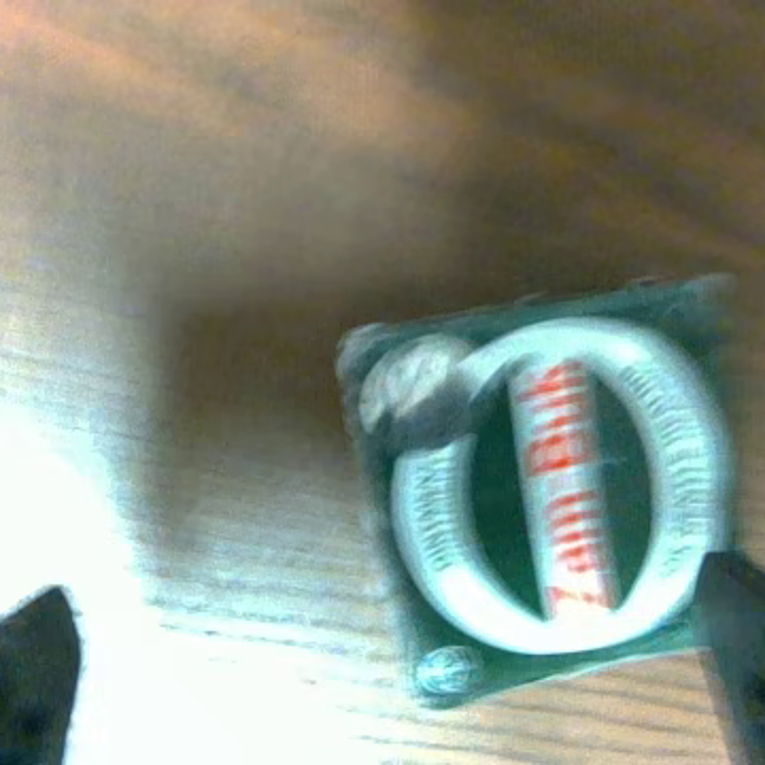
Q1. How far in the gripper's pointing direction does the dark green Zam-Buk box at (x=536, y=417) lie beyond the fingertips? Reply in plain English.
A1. About 2.9 centimetres, forward only.

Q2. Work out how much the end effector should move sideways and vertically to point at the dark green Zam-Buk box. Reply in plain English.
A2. 2.7 centimetres to the right and 1.8 centimetres up should do it.

